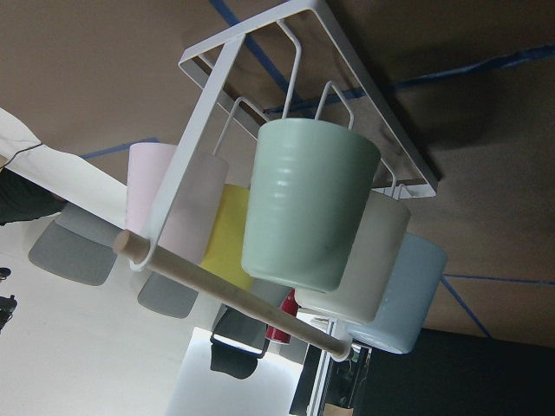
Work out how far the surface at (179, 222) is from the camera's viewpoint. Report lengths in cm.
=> Roughly 28.1 cm.
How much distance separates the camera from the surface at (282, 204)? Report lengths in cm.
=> Roughly 20.9 cm.
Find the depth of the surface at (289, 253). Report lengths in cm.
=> Roughly 20.5 cm.
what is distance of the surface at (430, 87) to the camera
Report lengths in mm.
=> Roughly 283 mm.
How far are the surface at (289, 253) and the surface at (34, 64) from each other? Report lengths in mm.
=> Roughly 361 mm.
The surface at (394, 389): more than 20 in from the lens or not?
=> Yes.
